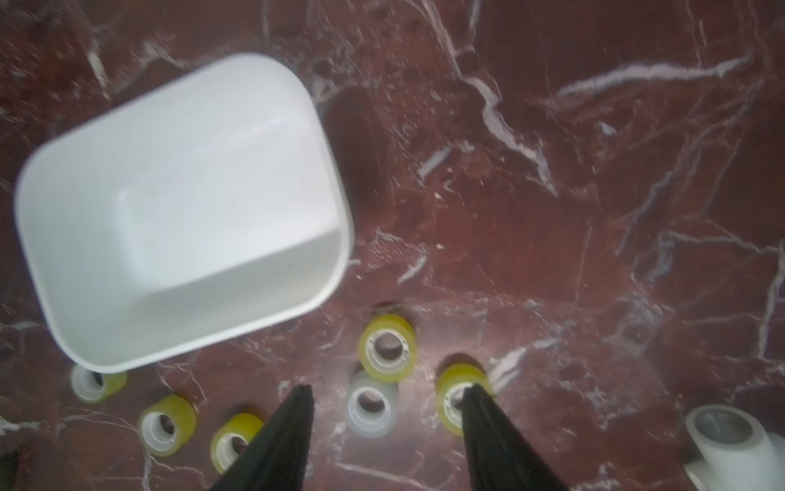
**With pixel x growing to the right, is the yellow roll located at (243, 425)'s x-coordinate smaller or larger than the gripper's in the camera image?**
smaller

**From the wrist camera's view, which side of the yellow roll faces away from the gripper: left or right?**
left

